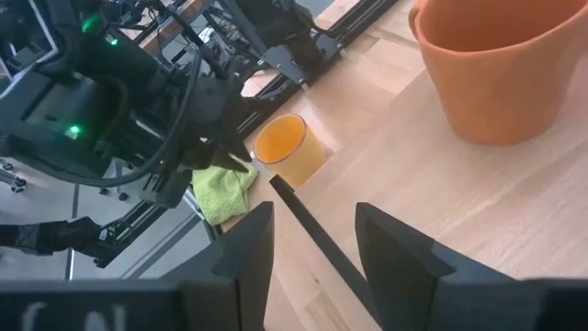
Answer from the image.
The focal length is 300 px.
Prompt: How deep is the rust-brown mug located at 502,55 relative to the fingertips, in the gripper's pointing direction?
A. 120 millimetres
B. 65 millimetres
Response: B.

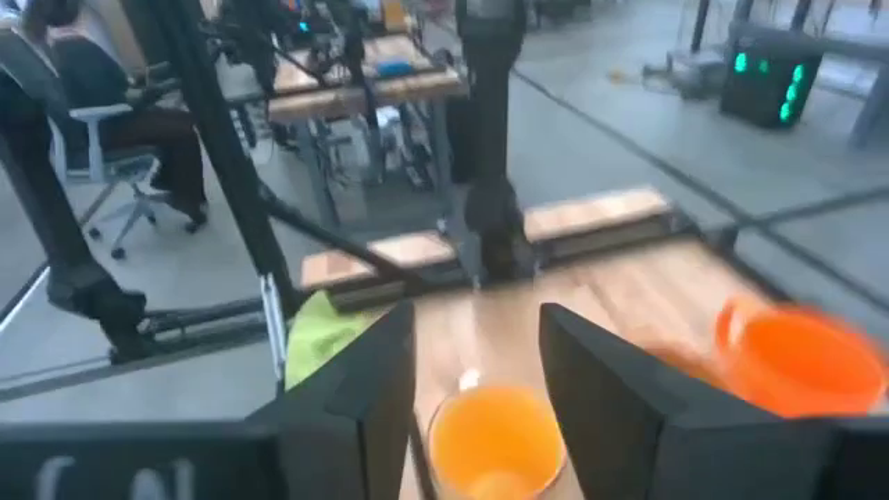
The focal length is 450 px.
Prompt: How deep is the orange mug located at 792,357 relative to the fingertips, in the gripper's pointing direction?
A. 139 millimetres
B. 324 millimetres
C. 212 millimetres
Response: C.

